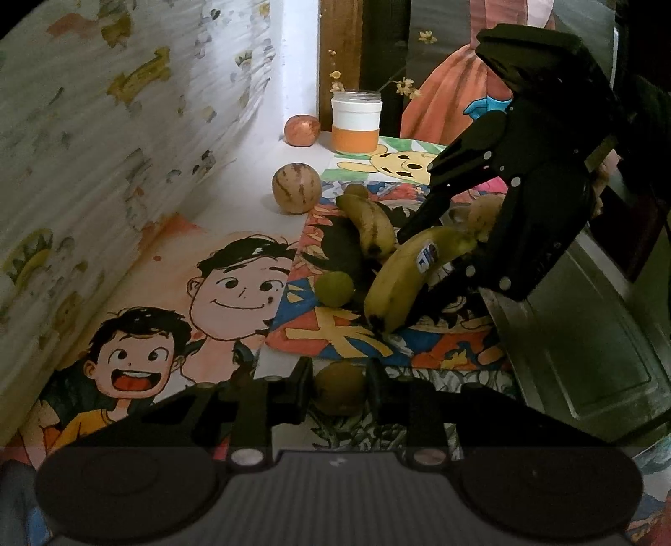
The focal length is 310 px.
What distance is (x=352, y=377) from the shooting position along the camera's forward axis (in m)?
0.134

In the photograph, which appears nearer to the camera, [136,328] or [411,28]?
[136,328]

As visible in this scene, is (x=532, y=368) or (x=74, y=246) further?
(x=532, y=368)

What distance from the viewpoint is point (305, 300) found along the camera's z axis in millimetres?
211

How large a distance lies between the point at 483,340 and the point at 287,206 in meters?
0.213

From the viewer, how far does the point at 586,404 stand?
0.145m

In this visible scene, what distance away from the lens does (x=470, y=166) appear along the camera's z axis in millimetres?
194

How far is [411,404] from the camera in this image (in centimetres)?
8.6

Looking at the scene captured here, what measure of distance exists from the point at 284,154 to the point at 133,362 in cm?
40.0

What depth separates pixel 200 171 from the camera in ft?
0.858

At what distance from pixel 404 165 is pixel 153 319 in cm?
41.0

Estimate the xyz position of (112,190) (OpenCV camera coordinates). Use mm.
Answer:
(-144, -64, 153)

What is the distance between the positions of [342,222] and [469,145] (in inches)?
5.60

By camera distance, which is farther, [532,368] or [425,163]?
[425,163]

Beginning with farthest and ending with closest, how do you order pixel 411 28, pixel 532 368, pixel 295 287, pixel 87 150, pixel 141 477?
pixel 411 28 > pixel 295 287 > pixel 532 368 > pixel 87 150 > pixel 141 477

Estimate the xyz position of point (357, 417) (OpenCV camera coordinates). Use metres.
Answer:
(0.010, 0.062, 0.145)

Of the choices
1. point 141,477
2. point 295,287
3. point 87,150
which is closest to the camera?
point 141,477

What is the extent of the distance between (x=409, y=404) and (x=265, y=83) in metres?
0.435

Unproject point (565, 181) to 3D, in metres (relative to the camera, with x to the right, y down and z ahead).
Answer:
(0.120, -0.058, 0.124)

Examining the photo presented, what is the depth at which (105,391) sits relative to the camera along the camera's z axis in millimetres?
138

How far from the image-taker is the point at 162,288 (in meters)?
0.210

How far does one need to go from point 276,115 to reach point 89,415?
52.8 cm

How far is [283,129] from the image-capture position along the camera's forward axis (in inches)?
20.54
